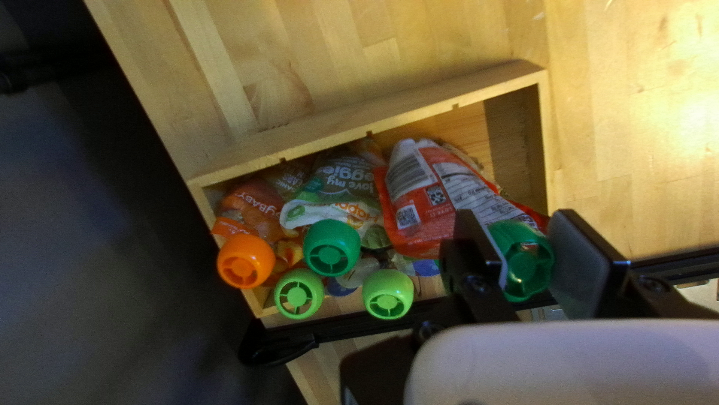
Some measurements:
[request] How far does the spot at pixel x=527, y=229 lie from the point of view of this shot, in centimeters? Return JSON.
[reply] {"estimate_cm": 15.2}
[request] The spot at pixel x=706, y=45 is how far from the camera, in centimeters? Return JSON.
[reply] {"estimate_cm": 29.8}
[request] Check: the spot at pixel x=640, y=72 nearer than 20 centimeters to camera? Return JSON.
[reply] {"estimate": false}
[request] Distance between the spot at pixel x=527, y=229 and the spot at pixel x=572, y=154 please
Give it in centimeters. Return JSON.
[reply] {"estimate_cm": 23.7}
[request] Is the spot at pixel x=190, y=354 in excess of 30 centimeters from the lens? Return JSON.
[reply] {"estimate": true}
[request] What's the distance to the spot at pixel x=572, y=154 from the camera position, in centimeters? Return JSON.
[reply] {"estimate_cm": 34.6}
